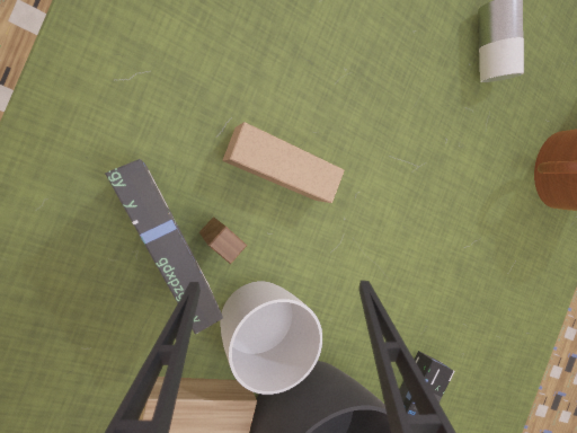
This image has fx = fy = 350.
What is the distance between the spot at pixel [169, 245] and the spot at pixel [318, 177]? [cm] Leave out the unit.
11.5
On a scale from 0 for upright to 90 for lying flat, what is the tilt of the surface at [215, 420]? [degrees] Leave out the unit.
90
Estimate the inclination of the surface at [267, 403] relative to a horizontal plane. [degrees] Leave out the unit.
81
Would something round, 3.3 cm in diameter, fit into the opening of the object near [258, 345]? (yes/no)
Yes.
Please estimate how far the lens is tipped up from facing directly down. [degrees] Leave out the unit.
21
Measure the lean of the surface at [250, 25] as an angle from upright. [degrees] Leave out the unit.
90
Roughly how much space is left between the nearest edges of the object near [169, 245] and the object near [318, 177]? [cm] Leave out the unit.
4.7
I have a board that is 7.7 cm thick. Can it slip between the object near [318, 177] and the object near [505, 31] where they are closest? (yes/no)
Yes.
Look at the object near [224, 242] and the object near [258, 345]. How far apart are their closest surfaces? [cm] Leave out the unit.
3.3
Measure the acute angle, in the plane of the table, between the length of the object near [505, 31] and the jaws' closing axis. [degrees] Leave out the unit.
83
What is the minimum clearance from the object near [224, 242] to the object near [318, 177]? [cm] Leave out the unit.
3.9
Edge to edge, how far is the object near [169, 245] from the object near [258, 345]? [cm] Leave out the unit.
1.9
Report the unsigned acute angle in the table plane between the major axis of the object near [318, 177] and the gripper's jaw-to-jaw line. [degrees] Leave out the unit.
22
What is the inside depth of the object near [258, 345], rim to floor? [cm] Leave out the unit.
4.6
